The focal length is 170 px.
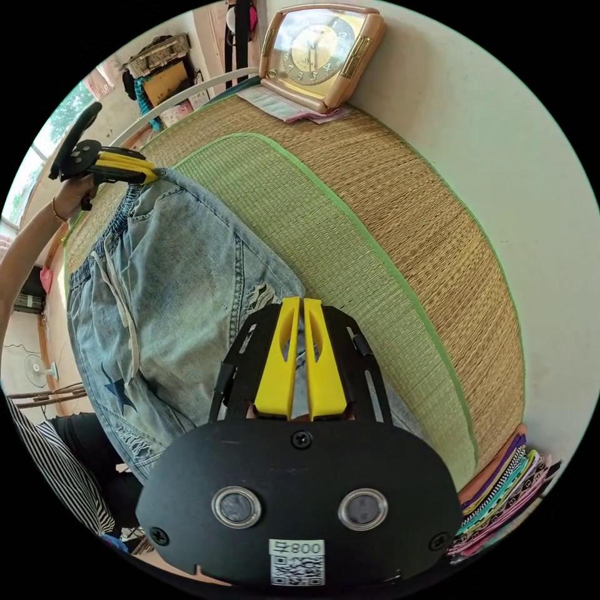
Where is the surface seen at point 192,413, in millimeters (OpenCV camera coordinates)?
(-125, 123, 152)

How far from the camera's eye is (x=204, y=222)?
0.544ft

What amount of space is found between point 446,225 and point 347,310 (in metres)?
0.187

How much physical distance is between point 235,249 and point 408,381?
0.230m

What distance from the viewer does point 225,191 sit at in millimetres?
174

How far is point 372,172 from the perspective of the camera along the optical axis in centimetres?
17.7

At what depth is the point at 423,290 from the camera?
16.6cm

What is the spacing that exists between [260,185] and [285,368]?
201mm

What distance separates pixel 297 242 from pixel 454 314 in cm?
20.2

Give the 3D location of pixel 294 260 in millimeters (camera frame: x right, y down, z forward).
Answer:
(-8, -43, 168)

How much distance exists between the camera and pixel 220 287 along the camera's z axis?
0.161 m

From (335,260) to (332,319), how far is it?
89 mm

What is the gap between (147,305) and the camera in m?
0.154

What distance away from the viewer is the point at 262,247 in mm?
163

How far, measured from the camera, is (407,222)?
6.79 inches

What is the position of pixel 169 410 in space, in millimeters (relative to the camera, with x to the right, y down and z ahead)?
(-156, 124, 145)

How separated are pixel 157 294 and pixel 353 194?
0.829ft

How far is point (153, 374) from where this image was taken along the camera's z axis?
0.466ft
